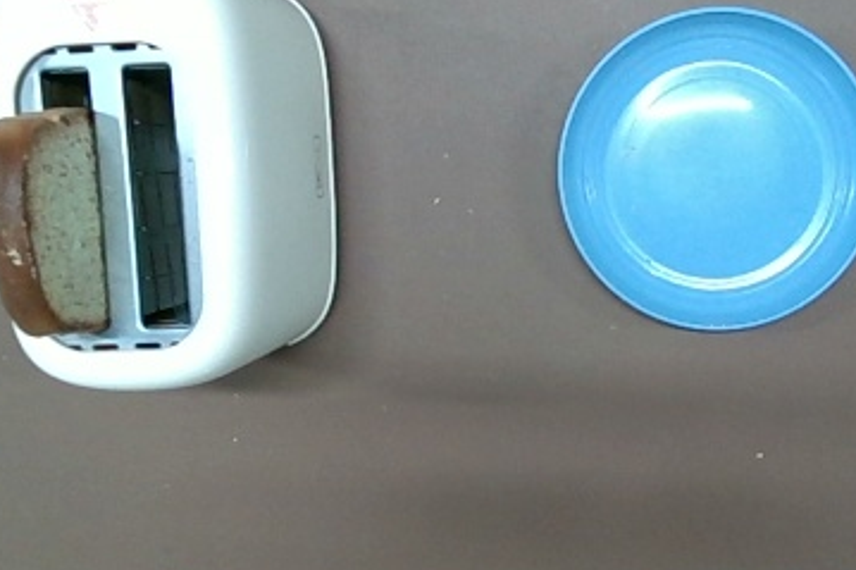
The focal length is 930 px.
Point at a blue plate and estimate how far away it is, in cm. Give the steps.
Pixel: (718, 156)
Edges: (720, 8), (720, 330)
Apparent size = 330 - 8 = 322 px
True size ≈ 19.9 cm
Depth = focal length * true size / apparent size = 930 * 19.9 / 322 = 57.5 cm
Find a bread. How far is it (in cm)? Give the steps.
Pixel: (41, 194)
Edges: (33, 114), (52, 332)
Apparent size = sqrt((52 - 33)^2 + (332 - 114)^2) = 219 px
True size ≈ 9.8 cm
Depth = focal length * true size / apparent size = 930 * 9.8 / 219 = 41.6 cm
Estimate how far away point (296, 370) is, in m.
0.618
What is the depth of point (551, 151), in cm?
59.4
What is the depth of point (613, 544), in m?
0.619
